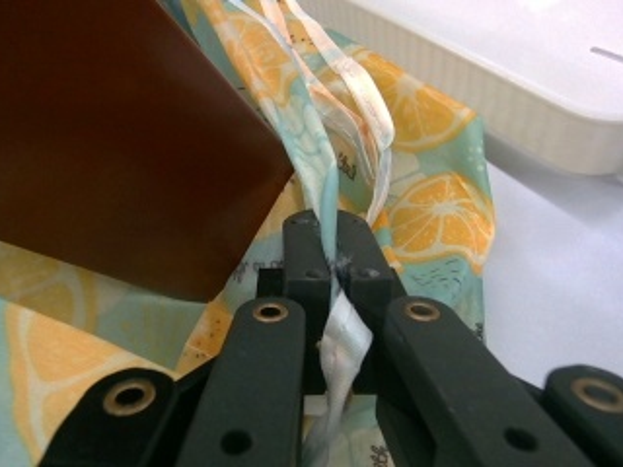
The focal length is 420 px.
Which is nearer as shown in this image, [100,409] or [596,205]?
[100,409]

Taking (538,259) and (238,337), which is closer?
(238,337)

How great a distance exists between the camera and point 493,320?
0.16 m

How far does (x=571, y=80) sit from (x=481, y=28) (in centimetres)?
6.2

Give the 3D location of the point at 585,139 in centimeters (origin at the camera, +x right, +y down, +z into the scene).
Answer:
(10.2, -3.5, 16.1)

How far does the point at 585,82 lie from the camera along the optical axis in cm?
20.2

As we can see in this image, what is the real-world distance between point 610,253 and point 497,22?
5.82 inches

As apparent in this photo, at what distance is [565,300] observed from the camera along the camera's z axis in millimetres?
158

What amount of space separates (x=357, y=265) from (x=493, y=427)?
0.04 meters

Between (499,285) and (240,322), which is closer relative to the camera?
(240,322)

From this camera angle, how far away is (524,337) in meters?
0.15

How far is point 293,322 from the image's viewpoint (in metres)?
0.07

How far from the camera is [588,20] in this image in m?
0.22

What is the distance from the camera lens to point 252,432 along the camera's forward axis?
0.160ft

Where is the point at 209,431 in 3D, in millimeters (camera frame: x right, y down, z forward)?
(-12, 23, 49)

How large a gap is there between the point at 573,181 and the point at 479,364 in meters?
0.15

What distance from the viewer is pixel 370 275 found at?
0.08 metres
